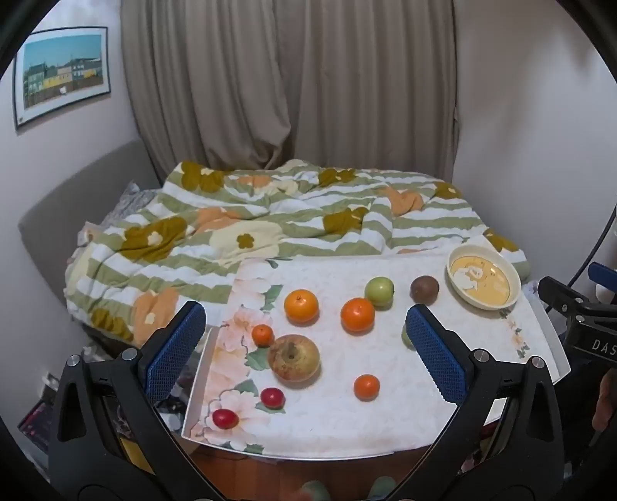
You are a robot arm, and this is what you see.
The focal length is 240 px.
[INFO] point x=300, y=54 behind point x=358, y=326 (depth): 29.2 in.
[INFO] farthest of point x=189, y=405 and point x=177, y=78: Point x=177, y=78.
[INFO] point x=371, y=96 vs point x=369, y=303 depth delta: 33.8 in.
[INFO] distance point x=371, y=96 to point x=189, y=405: 62.0 in.
[INFO] camera-to-point x=410, y=105 distance: 49.4 in.
